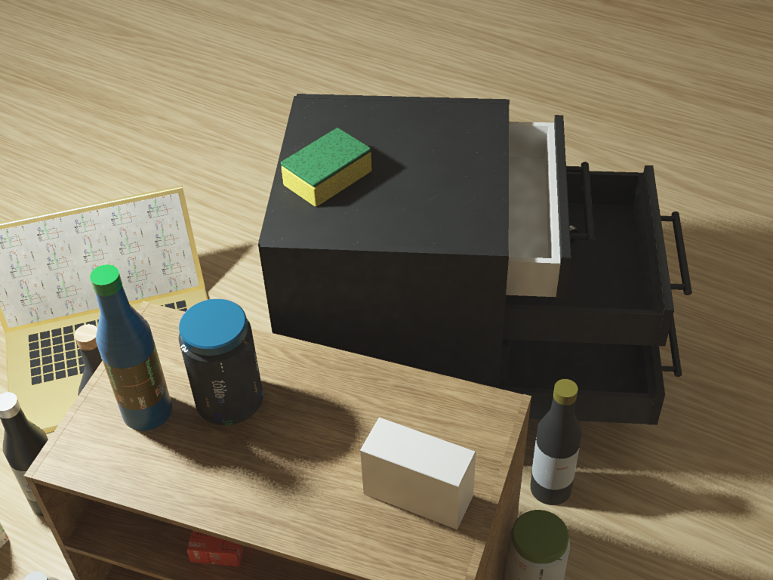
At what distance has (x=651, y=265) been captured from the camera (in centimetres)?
137.7

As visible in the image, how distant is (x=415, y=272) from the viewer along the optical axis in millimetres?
1272

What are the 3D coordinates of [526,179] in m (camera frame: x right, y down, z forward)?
(0.196, -0.155, 1.462)

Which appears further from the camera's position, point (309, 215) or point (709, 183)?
point (709, 183)

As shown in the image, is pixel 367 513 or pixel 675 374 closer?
pixel 367 513

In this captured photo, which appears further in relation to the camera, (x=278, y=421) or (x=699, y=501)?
(x=699, y=501)

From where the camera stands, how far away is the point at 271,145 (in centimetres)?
209.4

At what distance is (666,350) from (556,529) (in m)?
0.496

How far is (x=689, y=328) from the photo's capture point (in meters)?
1.726

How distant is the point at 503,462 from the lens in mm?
1185

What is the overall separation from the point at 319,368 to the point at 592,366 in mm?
468

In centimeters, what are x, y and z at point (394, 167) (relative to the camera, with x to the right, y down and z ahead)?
(1.0, -16.0, 136.1)

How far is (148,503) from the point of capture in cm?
116.1

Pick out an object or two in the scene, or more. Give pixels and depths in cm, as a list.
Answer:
- box (418, 472): 108.1 cm
- sponge (326, 166): 130.6 cm

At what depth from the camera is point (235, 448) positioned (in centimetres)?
121.0

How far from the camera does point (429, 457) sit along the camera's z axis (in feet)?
3.584

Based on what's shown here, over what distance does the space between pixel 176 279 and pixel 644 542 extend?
86.8 centimetres

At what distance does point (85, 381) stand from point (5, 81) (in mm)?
1136
